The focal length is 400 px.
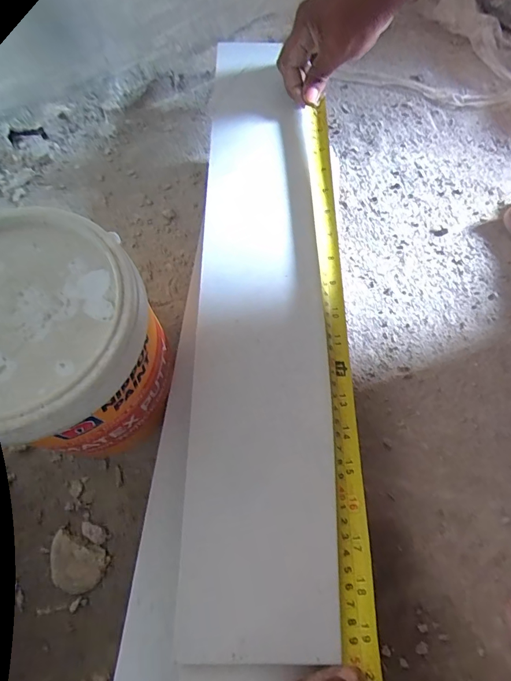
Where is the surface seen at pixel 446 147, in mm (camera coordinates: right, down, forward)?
(243, -245, 510)

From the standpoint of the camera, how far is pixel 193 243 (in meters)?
0.46

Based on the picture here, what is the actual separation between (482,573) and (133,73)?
64.6 cm

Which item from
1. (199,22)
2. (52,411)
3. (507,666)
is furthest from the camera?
(199,22)

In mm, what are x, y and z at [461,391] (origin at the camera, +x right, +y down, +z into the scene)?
(200, 50, 388)

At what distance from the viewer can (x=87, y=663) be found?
0.31m

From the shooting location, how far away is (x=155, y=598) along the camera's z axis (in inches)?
11.62

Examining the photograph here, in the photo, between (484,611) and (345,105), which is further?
(345,105)

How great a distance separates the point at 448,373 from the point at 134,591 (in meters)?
0.33

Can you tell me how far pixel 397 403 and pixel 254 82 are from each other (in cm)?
37.9

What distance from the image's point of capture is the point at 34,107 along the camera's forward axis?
0.48 m

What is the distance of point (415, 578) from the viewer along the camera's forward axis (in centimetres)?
33.3

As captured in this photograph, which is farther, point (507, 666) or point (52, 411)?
point (507, 666)

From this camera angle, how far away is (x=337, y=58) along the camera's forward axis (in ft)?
1.27

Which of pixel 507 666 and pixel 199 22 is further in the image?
pixel 199 22

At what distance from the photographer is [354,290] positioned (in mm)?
433

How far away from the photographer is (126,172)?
1.628 feet

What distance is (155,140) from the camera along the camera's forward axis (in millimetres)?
517

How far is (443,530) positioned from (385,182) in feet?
1.26

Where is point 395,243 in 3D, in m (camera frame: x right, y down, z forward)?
(0.158, -0.110, 0.454)

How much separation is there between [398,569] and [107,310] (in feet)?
1.02

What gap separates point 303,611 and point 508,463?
23.1 cm

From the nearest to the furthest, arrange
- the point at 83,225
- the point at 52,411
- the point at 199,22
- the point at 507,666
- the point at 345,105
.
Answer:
the point at 52,411 < the point at 83,225 < the point at 507,666 < the point at 199,22 < the point at 345,105
